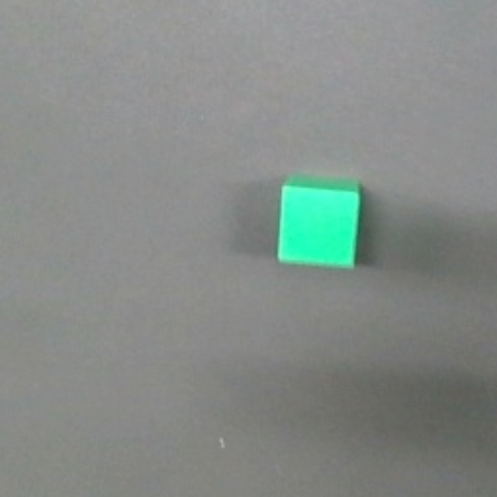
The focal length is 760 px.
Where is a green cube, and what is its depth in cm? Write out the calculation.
Position in the image: (319, 224)
Edge pixels: (279, 218), (361, 226)
Size in pixels = sqrt((361 - 279)^2 + (226 - 218)^2) = 82 px
True size: about 3.8 cm
Distance from the camera = focal length * true size / size in pixels = 760 * 3.8 / 82 = 35.2 cm
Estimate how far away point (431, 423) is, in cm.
41.0
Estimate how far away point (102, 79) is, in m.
0.365
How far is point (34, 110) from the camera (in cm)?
36.9
